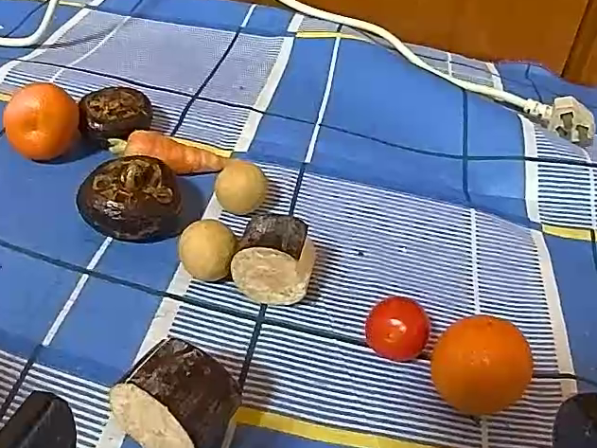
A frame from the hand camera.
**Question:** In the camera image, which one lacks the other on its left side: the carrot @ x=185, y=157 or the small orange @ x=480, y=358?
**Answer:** the carrot

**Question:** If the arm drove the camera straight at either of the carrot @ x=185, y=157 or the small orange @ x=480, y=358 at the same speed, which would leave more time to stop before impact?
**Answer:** the carrot

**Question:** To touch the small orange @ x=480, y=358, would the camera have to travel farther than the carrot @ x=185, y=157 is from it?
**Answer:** no

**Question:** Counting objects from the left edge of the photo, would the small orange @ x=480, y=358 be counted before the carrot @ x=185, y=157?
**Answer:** no

